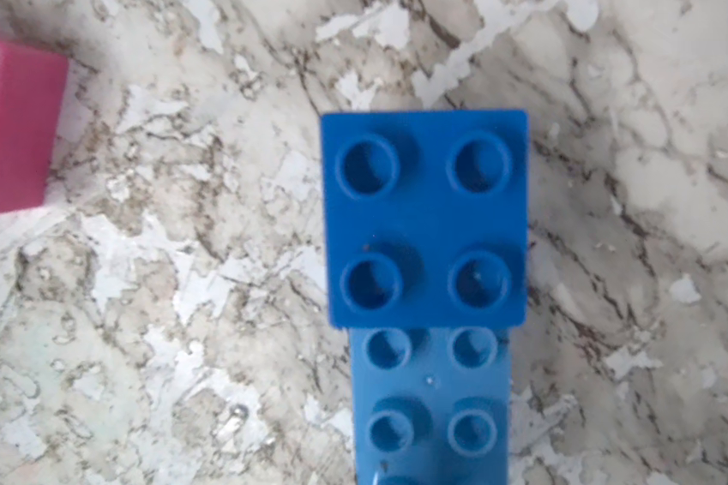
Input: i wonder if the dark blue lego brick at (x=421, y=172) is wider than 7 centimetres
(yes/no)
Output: no
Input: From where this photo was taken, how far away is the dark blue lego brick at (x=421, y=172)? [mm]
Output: 85 millimetres
